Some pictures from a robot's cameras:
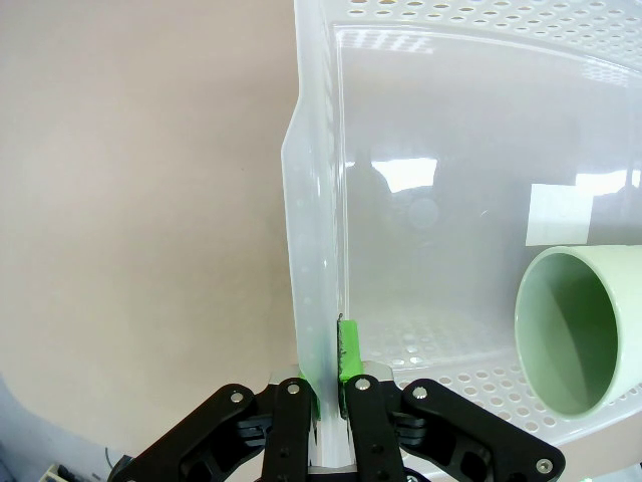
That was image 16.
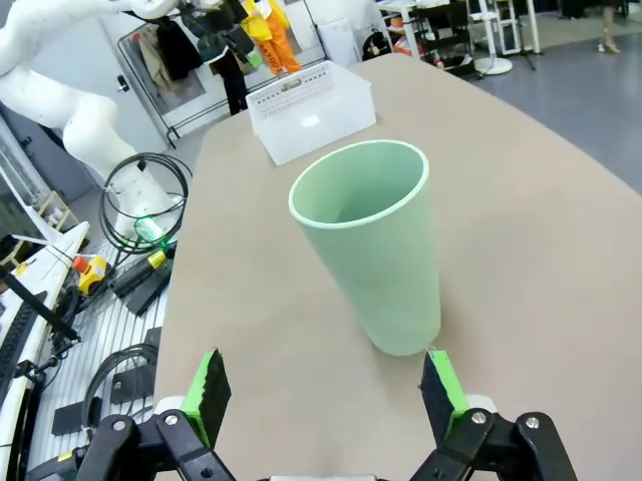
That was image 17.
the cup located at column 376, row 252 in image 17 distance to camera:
0.198 m.
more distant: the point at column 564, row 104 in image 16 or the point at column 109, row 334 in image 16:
The point at column 109, row 334 in image 16.
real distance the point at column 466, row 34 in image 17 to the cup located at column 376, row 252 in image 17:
3.030 m.
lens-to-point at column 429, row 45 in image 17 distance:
2.447 m.
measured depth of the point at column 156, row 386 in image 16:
0.282 m.
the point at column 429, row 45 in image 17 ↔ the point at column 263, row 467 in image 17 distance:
2.979 m.
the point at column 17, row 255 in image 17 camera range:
2.133 m.
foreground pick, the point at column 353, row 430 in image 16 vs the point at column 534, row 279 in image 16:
The point at column 353, row 430 in image 16.
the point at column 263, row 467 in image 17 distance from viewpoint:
0.263 m.
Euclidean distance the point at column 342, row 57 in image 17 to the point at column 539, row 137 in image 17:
3.601 m.
